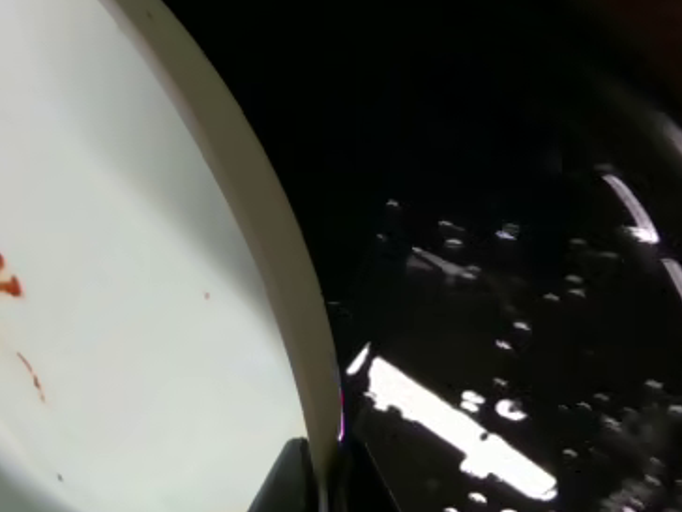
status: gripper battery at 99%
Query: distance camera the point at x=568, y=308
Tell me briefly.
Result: Depth: 14.8 centimeters.
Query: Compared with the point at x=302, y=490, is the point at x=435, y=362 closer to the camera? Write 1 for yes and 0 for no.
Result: 0
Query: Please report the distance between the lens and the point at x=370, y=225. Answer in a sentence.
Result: The depth is 15.2 centimeters.
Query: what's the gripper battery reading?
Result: The gripper battery is at 99%.
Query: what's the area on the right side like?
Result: It's a shiny black surface that looks wet, with droplets and bright glare on it.
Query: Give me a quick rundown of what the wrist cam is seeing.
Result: A white, curved-rim dish with reddish-brown specks fills the left side. To the right is a glossy black surface with droplets and bright light reflections. Dark gripper tips are at the bottom, right at the dish's rim.
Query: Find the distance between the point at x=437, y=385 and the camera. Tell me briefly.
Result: Estimated at 16.1 centimeters.
